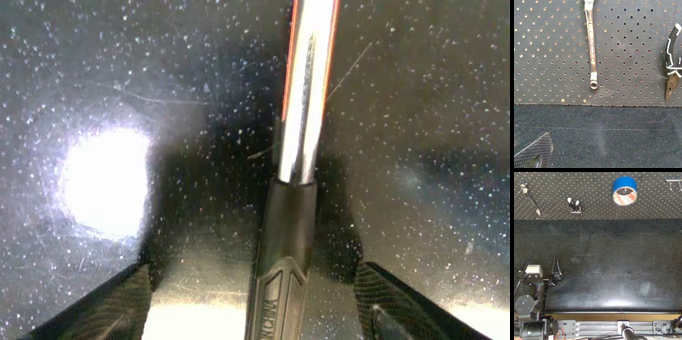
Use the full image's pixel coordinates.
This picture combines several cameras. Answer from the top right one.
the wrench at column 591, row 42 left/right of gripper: left
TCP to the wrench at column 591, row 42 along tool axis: 23.8 centimeters
